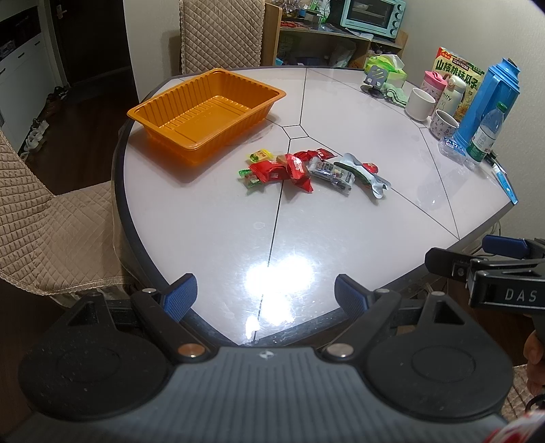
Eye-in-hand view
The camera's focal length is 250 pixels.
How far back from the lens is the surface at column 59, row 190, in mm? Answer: Maybe 1260 millimeters.
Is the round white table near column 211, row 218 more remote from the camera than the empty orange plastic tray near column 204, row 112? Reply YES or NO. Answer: NO
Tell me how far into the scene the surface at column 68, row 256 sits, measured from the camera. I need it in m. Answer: Depth: 0.631 meters.
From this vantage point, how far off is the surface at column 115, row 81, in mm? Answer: That's 2088 millimeters.
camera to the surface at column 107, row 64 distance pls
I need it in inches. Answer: 83.7 inches or so.
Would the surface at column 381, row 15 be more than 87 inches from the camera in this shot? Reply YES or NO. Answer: NO
